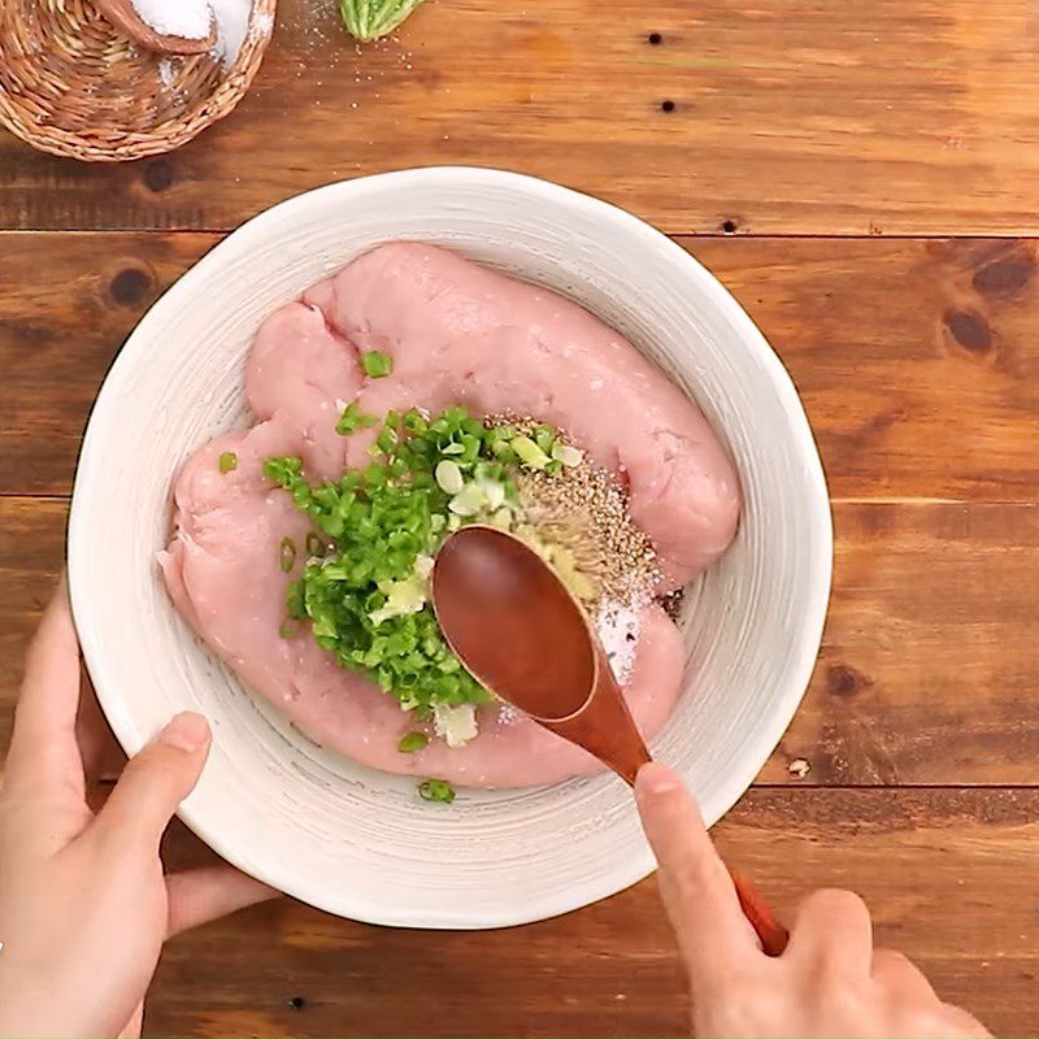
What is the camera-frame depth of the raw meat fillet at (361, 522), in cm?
65.1
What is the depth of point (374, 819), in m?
0.637
